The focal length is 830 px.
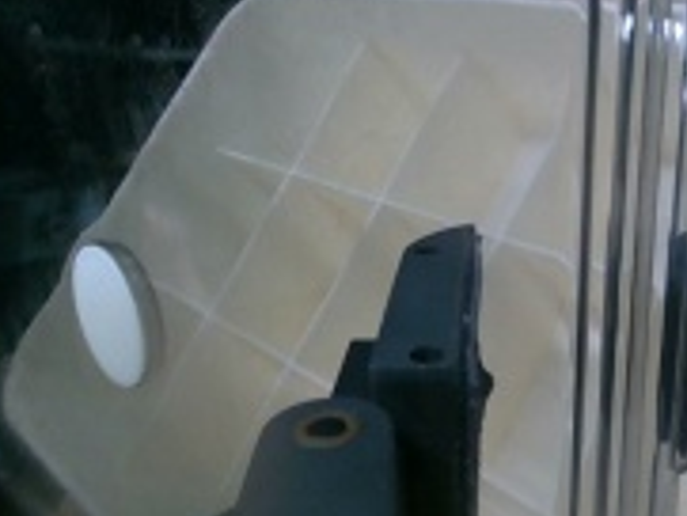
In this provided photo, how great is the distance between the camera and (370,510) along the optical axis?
5.9cm

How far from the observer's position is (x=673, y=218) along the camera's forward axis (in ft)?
0.263

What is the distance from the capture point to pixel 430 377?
0.244 feet

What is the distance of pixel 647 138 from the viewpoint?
0.253ft

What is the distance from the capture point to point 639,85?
2.98 inches

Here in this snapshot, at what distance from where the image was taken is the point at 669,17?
2.93 inches

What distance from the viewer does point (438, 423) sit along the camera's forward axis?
75 mm

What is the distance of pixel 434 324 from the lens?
0.270 feet

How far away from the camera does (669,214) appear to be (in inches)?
3.15
